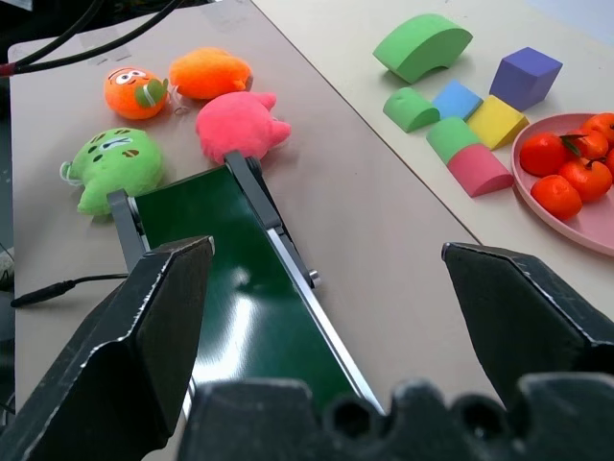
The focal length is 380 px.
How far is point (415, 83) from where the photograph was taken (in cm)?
48.9

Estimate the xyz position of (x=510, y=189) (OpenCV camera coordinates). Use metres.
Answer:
(0.207, -0.038, 0.373)

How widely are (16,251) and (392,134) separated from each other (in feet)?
1.308

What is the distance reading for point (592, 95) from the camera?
0.462 m

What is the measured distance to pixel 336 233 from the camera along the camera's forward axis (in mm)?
349

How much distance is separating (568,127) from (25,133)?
61.6 cm

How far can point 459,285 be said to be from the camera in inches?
3.78

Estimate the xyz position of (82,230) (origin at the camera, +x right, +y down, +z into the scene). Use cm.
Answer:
(-20.8, 0.3, 35.8)

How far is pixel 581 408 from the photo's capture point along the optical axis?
0.155ft

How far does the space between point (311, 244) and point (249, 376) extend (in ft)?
0.498

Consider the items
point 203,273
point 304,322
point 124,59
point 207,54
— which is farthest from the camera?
point 124,59

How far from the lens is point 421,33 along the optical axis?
451 mm

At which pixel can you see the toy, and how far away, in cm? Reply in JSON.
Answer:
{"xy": [135, 91], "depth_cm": 42.8}

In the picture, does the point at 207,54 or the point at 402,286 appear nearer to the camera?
the point at 402,286

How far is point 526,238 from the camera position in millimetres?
339

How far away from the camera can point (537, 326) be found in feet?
0.217

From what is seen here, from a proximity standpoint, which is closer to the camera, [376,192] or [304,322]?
[304,322]

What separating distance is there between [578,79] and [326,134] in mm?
343

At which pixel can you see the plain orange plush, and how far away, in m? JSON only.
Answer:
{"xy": [209, 73], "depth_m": 0.453}
